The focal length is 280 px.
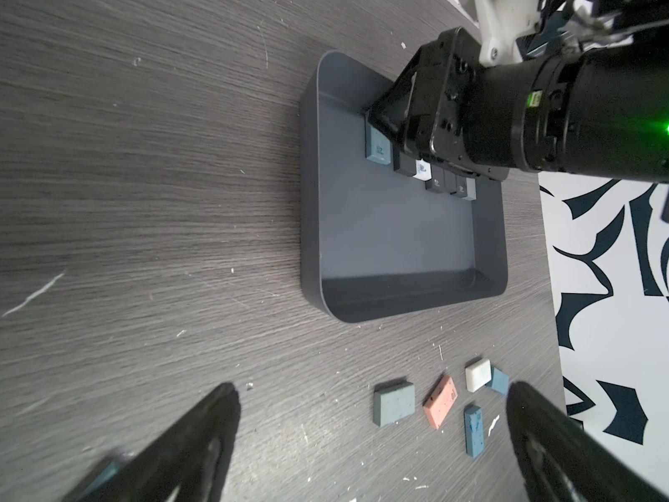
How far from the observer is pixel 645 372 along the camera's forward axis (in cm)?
46.7

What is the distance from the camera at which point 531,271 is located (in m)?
0.481

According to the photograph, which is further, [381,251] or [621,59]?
[381,251]

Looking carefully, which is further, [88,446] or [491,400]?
[491,400]

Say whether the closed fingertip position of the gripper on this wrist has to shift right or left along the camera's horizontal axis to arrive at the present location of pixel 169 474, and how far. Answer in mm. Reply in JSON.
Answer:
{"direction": "left", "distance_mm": 50}

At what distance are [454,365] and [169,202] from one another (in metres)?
0.320

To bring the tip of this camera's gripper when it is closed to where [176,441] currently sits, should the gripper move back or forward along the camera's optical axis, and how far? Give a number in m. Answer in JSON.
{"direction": "back", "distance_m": 0.021}

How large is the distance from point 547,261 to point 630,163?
0.549 meters

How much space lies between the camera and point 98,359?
0.158 meters

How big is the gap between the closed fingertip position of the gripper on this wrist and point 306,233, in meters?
0.131

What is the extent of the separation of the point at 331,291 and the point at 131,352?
12.8 centimetres

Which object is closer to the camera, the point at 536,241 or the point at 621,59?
the point at 621,59

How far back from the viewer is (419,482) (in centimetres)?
27.6

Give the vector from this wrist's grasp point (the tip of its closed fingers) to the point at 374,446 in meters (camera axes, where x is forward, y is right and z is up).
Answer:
(0.152, 0.025, -0.113)

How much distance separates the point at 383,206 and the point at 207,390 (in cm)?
19.6

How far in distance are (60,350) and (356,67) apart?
0.243 metres

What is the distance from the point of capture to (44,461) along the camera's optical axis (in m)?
0.146

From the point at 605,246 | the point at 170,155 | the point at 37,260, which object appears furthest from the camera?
the point at 605,246

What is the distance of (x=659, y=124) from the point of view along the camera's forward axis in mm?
85

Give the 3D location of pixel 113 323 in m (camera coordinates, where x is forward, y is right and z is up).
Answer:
(0.162, -0.113, -0.035)

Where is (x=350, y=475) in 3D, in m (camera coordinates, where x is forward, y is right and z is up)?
(0.232, 0.015, -0.170)

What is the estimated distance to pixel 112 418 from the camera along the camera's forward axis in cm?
15.9

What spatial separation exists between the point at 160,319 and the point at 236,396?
0.094 meters

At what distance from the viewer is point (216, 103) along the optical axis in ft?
0.645

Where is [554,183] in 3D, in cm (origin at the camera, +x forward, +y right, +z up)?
(56.0, 48.7, 14.0)

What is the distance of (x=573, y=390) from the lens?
0.567 meters

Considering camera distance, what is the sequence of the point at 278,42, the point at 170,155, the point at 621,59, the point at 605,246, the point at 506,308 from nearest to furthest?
the point at 621,59, the point at 170,155, the point at 278,42, the point at 506,308, the point at 605,246
